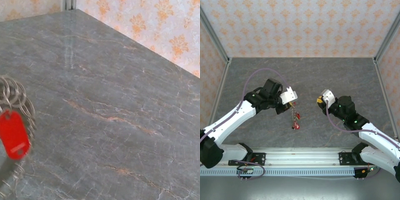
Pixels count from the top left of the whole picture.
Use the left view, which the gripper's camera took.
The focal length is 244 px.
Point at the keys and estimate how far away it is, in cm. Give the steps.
Position in the image: (12, 134)
Opposite edges: (1, 140), (25, 129)
Size in the image = √((25 - 1)² + (140 - 129)²) = 26 px
Real size ≈ 2.2 cm
Depth = focal length · real size / size in the image = 244 · 2.2 / 26 = 20.6 cm
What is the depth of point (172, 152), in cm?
39.5
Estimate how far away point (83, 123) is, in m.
0.411
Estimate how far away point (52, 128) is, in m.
0.393
